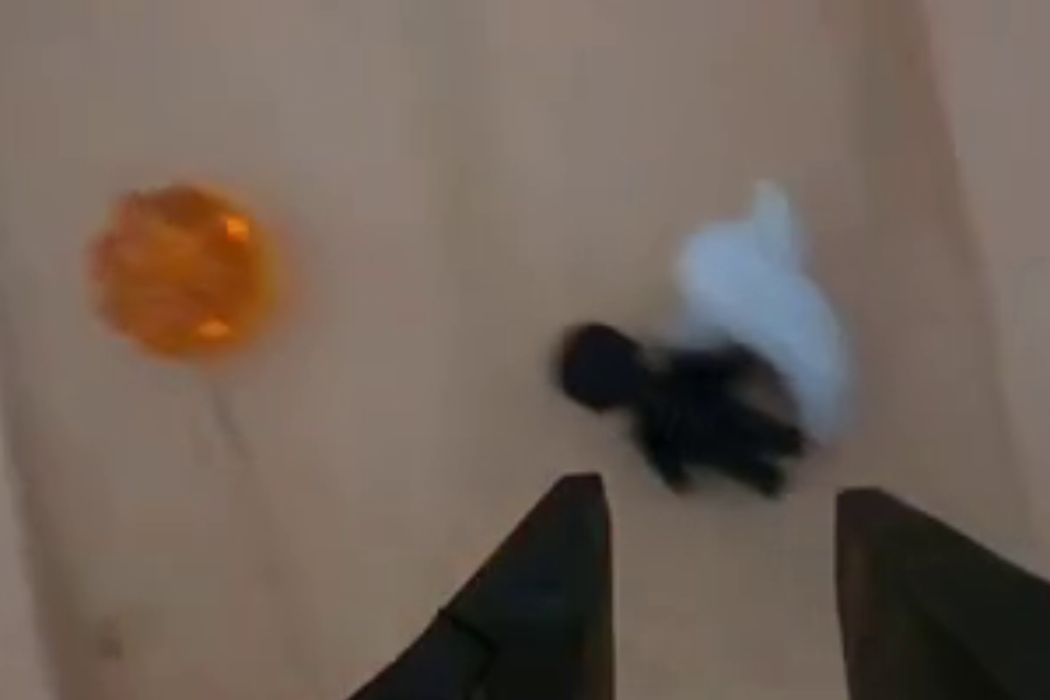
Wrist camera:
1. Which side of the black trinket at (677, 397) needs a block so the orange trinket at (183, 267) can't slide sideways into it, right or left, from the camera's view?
Left
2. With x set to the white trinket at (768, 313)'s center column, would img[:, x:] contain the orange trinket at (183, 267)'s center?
No
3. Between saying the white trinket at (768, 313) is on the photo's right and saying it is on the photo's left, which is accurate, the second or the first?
The first
